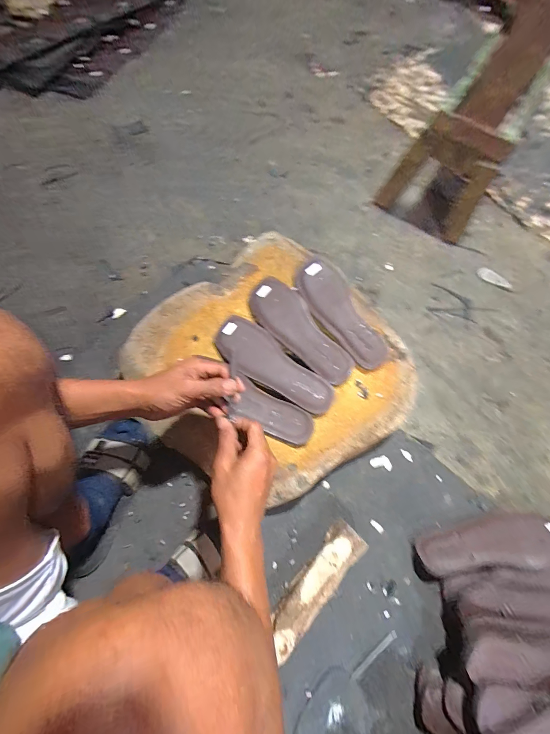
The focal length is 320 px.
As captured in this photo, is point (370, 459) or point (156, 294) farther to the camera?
point (156, 294)

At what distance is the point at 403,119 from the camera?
0.93 metres

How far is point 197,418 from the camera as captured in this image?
565 millimetres

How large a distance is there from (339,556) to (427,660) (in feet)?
0.66

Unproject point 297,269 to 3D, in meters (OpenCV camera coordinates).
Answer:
(0.045, -0.195, 0.633)

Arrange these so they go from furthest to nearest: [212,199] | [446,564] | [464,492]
[212,199]
[464,492]
[446,564]

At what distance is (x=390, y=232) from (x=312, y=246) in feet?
0.72

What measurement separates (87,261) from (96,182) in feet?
0.83

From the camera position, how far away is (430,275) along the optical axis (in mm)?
760

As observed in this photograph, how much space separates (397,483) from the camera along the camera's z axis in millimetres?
593

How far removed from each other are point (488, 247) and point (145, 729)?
3.270 feet

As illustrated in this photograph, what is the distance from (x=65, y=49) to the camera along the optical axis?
953mm

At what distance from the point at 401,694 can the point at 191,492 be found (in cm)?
44.6

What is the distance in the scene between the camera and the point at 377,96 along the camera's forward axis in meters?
0.96

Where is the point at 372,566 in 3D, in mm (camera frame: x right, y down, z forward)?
(169, 346, 550)

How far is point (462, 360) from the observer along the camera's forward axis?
70.4cm

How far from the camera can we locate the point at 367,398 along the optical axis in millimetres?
577

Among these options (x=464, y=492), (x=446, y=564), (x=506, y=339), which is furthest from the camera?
(x=506, y=339)

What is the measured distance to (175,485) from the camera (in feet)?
1.90

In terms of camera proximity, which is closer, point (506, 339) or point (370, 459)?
point (370, 459)

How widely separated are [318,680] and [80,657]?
532 mm

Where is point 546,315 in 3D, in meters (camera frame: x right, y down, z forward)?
(0.645, -0.121, 0.753)

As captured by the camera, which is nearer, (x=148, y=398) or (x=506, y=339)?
(x=148, y=398)
